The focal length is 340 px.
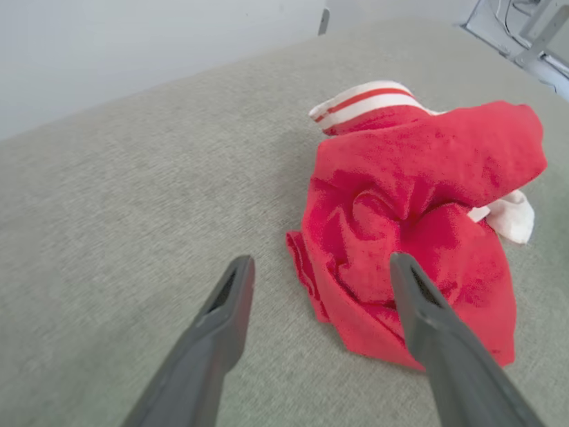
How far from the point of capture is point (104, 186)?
0.225 metres

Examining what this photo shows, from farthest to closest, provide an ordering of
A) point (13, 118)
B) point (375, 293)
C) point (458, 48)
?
1. point (458, 48)
2. point (13, 118)
3. point (375, 293)

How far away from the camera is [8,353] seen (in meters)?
0.164

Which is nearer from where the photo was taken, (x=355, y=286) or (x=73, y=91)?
(x=355, y=286)

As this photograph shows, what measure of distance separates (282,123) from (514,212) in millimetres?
183

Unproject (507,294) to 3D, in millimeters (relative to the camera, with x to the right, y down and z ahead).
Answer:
(123, 45, 176)

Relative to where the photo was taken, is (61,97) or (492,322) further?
(61,97)

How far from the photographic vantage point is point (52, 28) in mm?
319

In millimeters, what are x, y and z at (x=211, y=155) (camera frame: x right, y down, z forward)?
(-52, -42, 252)

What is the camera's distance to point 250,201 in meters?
0.230

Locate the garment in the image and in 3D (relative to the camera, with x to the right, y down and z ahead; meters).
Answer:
(417,208), at (0.071, -0.003, 0.177)

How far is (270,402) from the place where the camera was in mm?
165

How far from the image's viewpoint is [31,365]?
0.162 meters

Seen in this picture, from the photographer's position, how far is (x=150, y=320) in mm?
179

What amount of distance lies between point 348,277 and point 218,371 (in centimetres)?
10.4

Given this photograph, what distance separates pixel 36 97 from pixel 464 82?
17.96 inches

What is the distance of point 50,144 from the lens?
243 mm

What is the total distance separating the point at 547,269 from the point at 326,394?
7.98 inches
